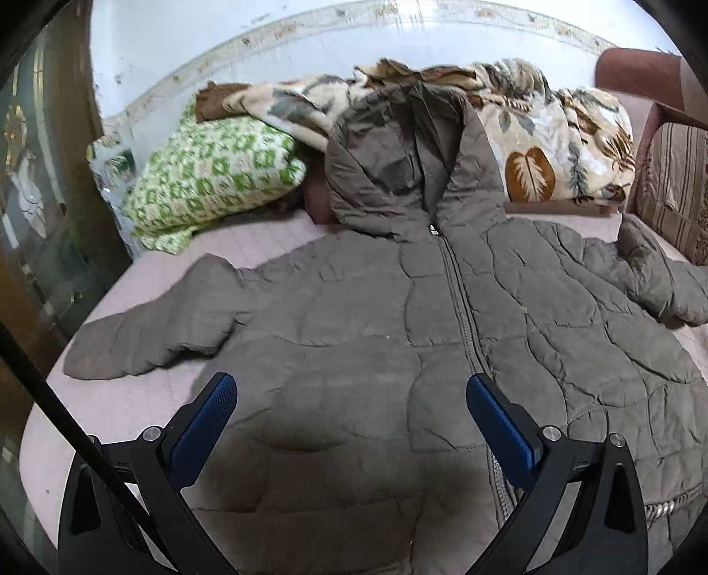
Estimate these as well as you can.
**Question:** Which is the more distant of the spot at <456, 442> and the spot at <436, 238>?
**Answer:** the spot at <436, 238>

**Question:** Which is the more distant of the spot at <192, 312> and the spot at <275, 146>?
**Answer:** the spot at <275, 146>

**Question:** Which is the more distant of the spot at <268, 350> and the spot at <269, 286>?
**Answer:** the spot at <269, 286>

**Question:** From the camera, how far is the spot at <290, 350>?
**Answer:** ~227 mm

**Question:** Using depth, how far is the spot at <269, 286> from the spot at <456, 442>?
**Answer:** ~255 mm

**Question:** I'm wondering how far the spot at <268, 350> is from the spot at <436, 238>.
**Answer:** ~261 mm

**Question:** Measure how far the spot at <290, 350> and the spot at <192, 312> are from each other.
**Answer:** ~119 mm

